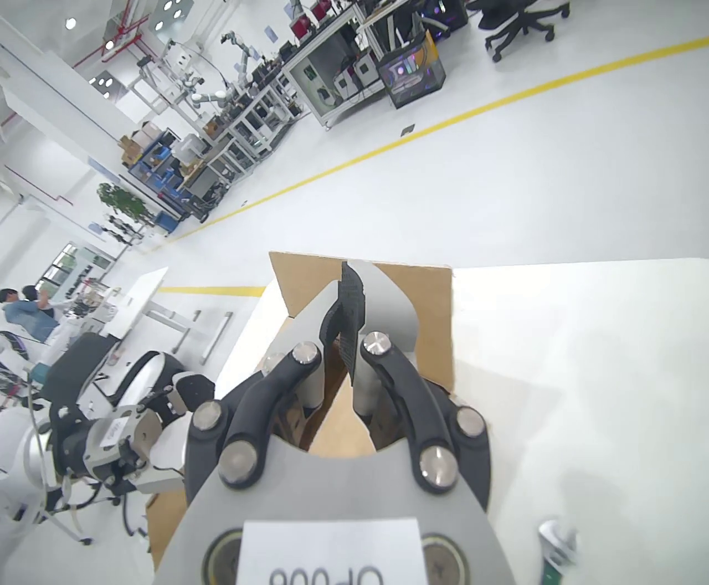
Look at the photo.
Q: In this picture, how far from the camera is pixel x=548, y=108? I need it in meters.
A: approx. 1.44 m
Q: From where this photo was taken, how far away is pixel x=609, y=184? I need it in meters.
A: approx. 1.01 m
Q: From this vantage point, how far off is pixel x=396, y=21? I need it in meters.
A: approx. 2.35 m
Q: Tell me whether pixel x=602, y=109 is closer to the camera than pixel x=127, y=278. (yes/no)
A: yes
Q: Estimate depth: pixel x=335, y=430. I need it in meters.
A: approx. 0.28 m
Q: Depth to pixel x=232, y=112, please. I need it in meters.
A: approx. 4.10 m
